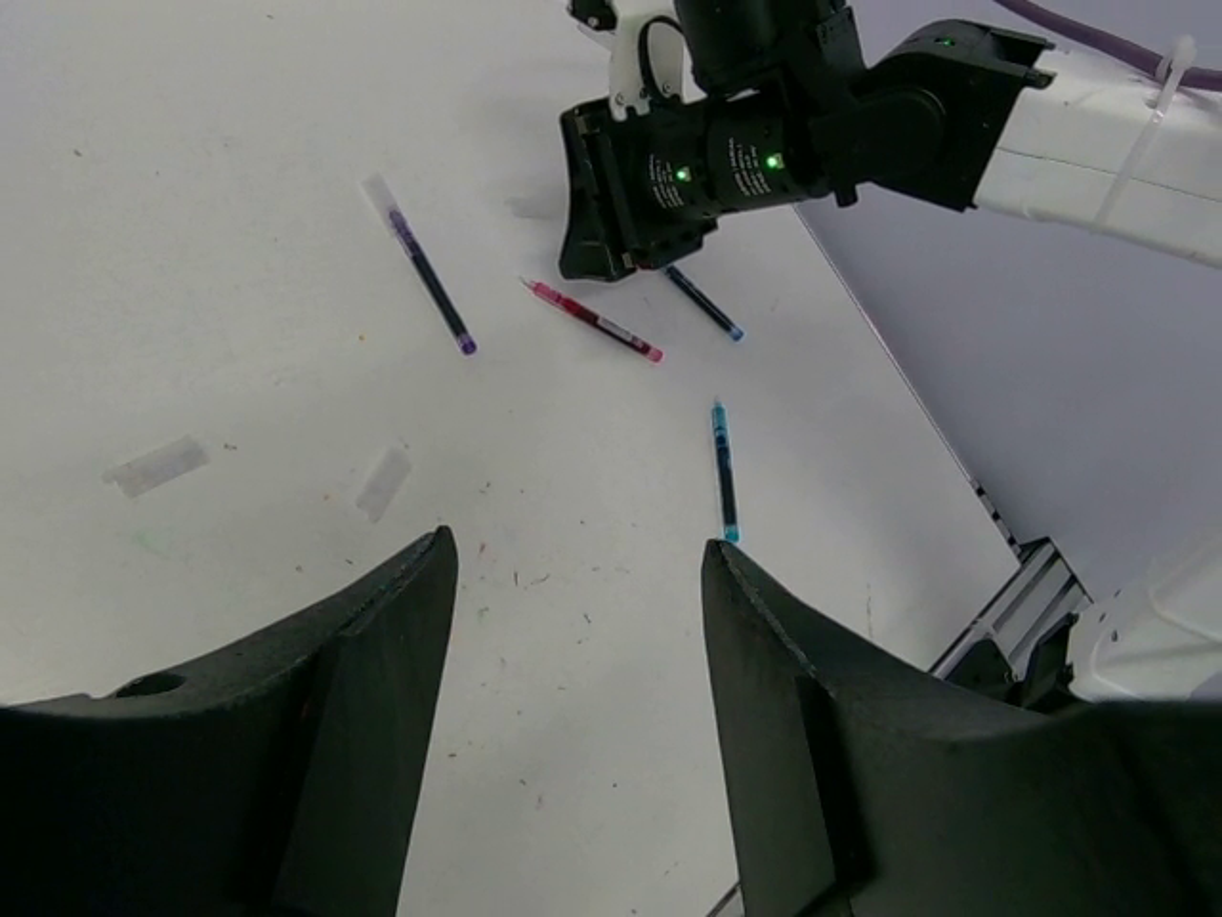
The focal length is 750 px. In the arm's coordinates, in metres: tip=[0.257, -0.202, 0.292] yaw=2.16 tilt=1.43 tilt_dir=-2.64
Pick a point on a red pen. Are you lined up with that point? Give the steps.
Red pen: pixel (566, 304)
Where the gripper would land if it went straight down: (312, 746)
Error right in the picture ≈ 0.115 m
Error up in the picture ≈ 0.319 m
Picture right, in the arm's axes = (cos(yaw), sin(yaw)) = (cos(2.16), sin(2.16)) = (-0.556, 0.831)
Picture up, in the arm's axes = (-sin(yaw), cos(yaw)) = (-0.831, -0.556)
Move = error right × picture right + error up × picture up = 0.115 × (-0.556, 0.831) + 0.319 × (-0.831, -0.556) = (-0.329, -0.082) m
New position = tip + move = (0.257, -0.202) + (-0.329, -0.082) = (-0.072, -0.284) m
Length of the move = √((-0.329)² + (-0.082)²) = 0.339 m
Lined up (within 0.02 m)? 0.339 ≥ 0.02, so no
